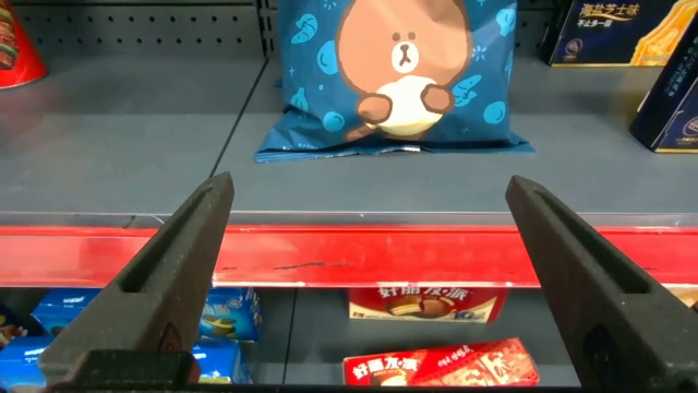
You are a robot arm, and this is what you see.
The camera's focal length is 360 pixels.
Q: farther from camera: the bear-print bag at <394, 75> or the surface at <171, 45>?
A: surface at <171, 45>
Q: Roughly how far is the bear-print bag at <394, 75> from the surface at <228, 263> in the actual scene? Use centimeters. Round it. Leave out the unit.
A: 18
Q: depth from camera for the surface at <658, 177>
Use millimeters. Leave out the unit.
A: 260
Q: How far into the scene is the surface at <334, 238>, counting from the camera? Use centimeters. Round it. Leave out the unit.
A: 23
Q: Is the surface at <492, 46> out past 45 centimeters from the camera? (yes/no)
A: No.
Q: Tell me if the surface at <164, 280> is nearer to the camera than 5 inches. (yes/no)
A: Yes.
